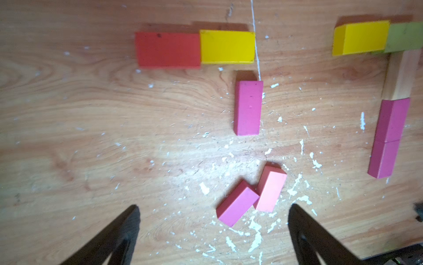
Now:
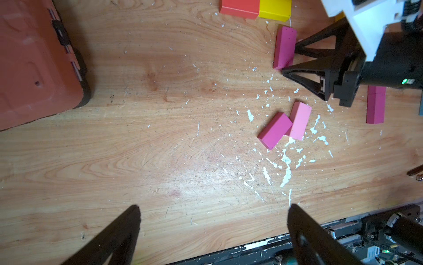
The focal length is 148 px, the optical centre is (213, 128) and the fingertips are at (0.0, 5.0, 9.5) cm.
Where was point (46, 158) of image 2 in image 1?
out of view
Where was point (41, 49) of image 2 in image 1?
out of view
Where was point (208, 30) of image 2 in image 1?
[130, 95]
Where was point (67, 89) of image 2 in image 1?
out of view
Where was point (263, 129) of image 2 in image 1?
[224, 201]
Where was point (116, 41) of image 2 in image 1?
[1, 131]
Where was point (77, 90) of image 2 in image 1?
out of view
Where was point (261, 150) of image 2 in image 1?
[222, 222]
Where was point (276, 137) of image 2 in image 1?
[239, 212]
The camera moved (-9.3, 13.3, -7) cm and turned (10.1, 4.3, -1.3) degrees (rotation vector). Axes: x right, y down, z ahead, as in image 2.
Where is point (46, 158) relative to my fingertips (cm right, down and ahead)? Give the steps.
In image 1: out of view, so can't triangulate
Estimated depth ~ 19.4 cm
Right of the camera ~ -22.0 cm
Down from the camera ~ 3.7 cm
Offset = (right, down, depth) - fingertips = (-22.0, 3.7, 19.4) - (0.0, 5.0, 9.5) = (-22.0, -1.3, 9.9) cm
If I closed now, would that point be between the fingertips? no
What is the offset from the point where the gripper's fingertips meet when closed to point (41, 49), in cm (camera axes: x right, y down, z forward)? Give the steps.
In image 1: out of view, so can't triangulate
Estimated depth ~ 13.7 cm
Right of the camera ~ -16.0 cm
Down from the camera ~ -6.8 cm
Offset = (right, down, depth) - fingertips = (-16.0, -6.8, 13.7) - (0.0, 5.0, 9.5) = (-16.0, -11.8, 4.2) cm
If I closed now, would that point be between the fingertips? no
